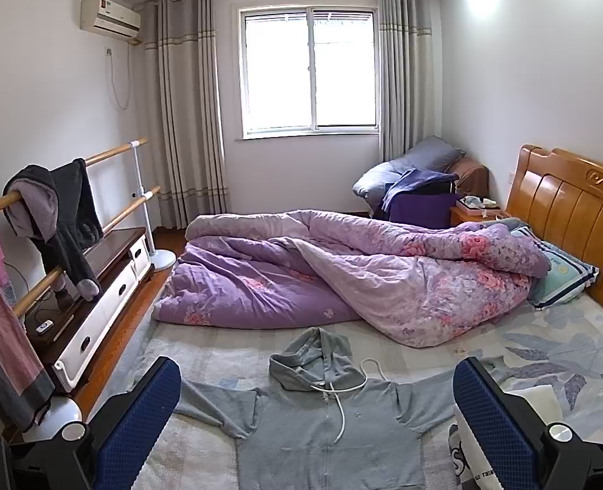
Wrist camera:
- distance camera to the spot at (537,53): 5.1 ft
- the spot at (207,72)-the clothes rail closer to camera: the clothes rail
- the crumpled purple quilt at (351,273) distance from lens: 4.2 ft
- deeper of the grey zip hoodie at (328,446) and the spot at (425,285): the spot at (425,285)
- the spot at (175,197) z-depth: 11.5 ft
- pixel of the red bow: can't see any red bow
